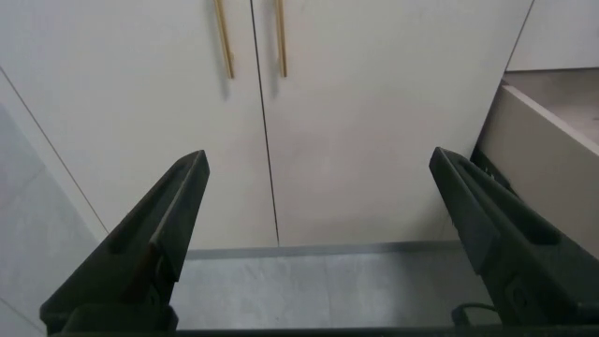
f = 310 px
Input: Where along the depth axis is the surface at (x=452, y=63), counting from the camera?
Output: 0.48 m
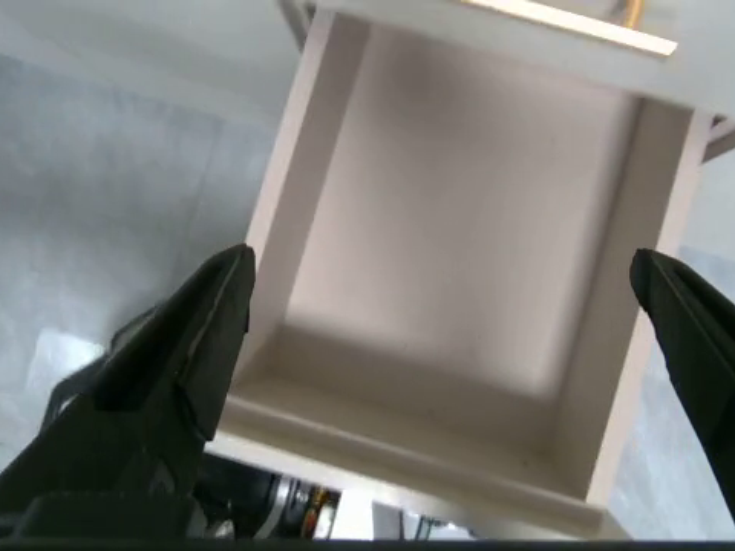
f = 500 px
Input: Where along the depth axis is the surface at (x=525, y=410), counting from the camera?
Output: 0.54 m
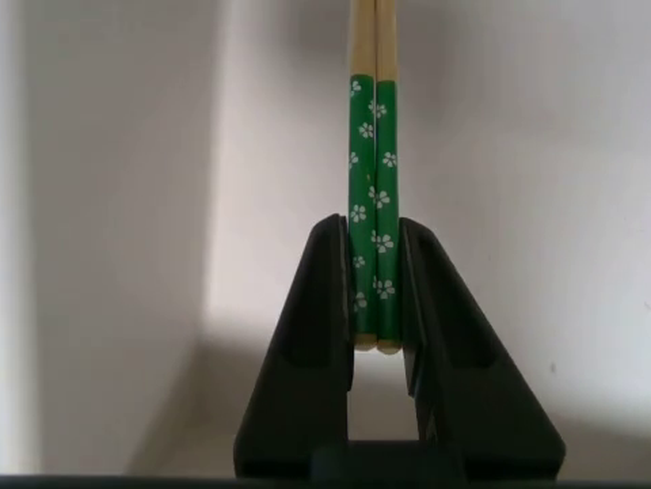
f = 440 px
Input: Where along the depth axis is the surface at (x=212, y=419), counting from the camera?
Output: 0.30 m
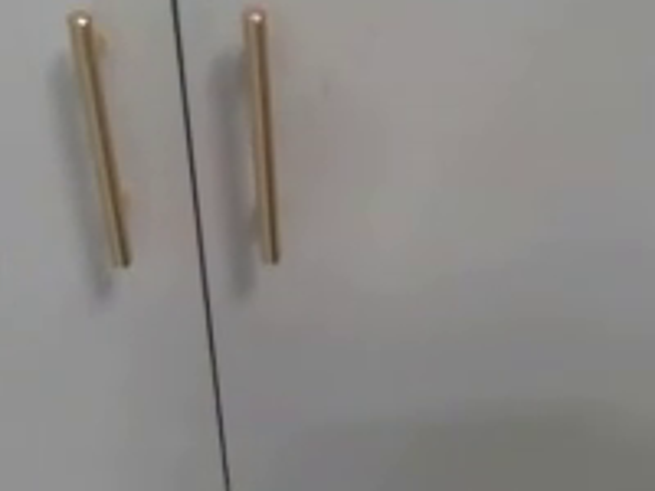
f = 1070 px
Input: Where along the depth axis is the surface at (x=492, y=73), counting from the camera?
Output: 0.53 m
